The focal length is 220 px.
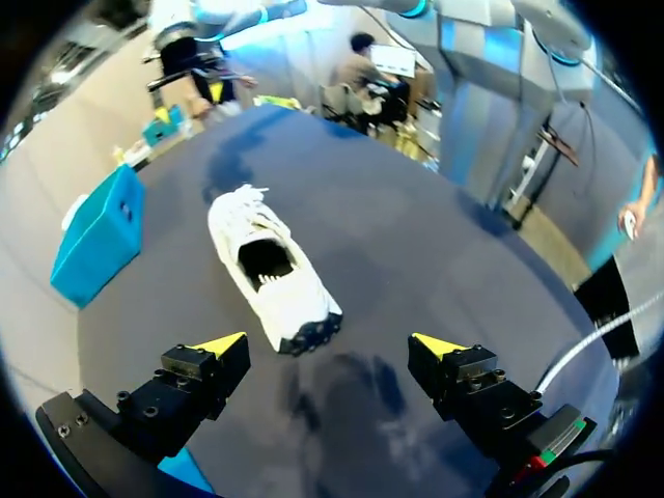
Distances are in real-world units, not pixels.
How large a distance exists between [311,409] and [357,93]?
222.5 centimetres

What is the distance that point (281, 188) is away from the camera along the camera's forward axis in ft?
1.376

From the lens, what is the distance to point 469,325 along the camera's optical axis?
0.233m

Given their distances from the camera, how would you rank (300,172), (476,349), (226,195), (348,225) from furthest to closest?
(300,172) > (348,225) > (226,195) > (476,349)

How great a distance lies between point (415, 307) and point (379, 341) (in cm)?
6.5

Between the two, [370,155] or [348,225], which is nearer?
[348,225]

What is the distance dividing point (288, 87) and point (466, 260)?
2321 mm

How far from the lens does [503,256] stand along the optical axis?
0.284 metres

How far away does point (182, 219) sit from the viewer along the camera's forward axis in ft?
1.331

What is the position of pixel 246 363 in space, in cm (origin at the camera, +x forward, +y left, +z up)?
(9.5, 4.2, -5.5)

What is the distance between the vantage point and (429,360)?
0.267 feet

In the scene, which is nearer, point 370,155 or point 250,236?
point 250,236

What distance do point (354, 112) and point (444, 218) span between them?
6.425ft

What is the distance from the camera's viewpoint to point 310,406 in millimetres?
200

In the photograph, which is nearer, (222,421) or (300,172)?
(222,421)

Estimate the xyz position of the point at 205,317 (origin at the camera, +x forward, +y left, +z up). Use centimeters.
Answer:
(27.0, 17.9, -9.2)

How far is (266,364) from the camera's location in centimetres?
23.1

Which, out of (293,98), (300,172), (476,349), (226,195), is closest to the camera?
(476,349)

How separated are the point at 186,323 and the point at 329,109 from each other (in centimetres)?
228.3

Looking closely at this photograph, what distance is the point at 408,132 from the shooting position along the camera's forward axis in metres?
2.055

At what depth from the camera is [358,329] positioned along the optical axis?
25.0 cm

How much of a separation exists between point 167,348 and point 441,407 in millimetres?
351

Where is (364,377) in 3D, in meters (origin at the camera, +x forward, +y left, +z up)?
(0.216, -0.038, -0.138)
